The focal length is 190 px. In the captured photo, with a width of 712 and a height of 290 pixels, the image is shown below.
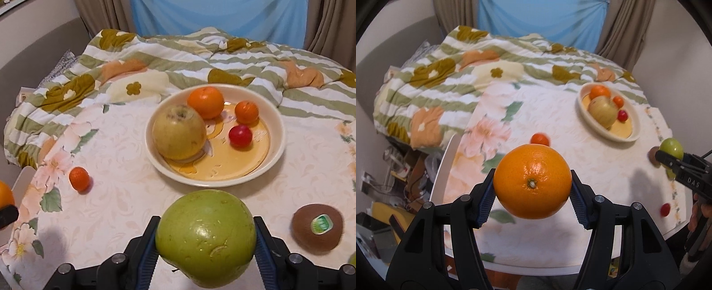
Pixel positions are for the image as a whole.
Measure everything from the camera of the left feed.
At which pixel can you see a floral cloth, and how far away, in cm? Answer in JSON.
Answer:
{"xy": [118, 209], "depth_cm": 23.6}

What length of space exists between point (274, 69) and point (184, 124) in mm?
632

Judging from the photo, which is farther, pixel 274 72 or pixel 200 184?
pixel 274 72

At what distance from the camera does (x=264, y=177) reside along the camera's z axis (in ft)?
0.743

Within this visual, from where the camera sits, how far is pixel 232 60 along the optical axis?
2.842 ft

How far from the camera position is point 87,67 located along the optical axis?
3.246 ft

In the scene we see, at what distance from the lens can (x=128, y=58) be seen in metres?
0.863

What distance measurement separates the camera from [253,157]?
0.797 feet

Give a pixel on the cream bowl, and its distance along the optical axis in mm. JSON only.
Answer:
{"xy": [277, 147], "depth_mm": 222}

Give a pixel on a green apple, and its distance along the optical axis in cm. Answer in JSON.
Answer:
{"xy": [205, 238], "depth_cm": 7.7}

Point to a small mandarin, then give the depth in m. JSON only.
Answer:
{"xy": [80, 178], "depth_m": 0.253}

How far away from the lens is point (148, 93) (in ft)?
2.431

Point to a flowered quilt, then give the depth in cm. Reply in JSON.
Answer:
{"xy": [174, 53], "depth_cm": 87.4}

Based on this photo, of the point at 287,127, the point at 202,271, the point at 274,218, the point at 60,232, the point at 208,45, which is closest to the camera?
the point at 202,271

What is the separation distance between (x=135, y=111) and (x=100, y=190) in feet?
0.568

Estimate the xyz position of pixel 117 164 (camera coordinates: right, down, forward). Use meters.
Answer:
(-0.095, 0.028, 0.288)

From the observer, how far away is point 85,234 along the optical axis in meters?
0.220

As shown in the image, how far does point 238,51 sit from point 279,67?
0.325 metres

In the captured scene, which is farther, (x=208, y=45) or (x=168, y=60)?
(x=208, y=45)

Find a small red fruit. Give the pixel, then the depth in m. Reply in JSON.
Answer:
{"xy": [240, 136], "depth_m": 0.242}

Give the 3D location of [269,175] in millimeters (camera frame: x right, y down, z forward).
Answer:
(118, 38, 226)

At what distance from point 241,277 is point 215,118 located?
0.233 meters

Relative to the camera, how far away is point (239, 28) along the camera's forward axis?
1203 millimetres
